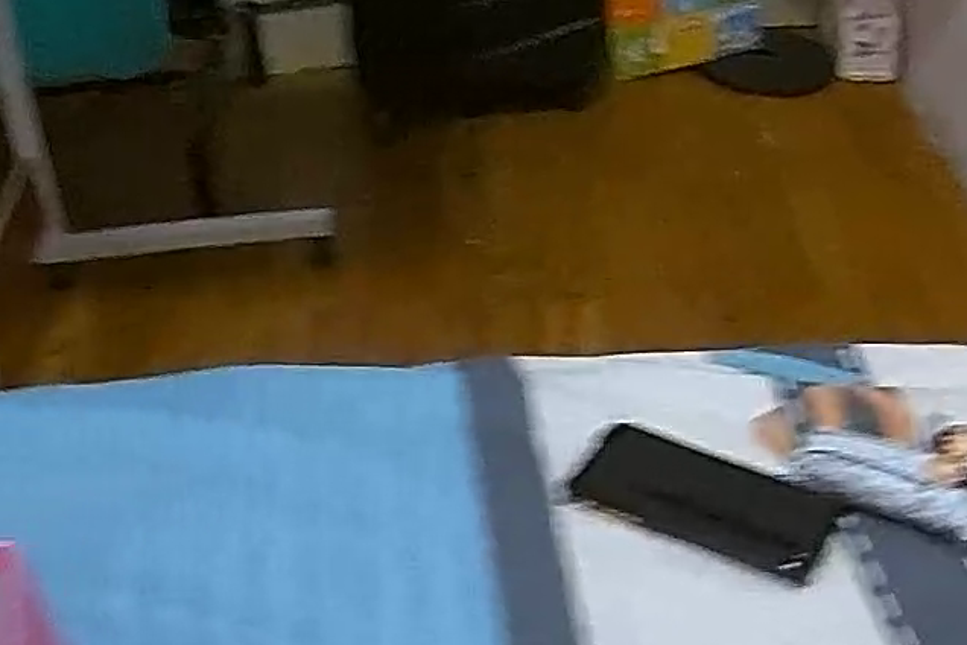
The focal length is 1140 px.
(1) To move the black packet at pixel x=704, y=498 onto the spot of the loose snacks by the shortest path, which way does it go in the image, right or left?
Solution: right
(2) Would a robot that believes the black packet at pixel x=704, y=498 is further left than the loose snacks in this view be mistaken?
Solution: no
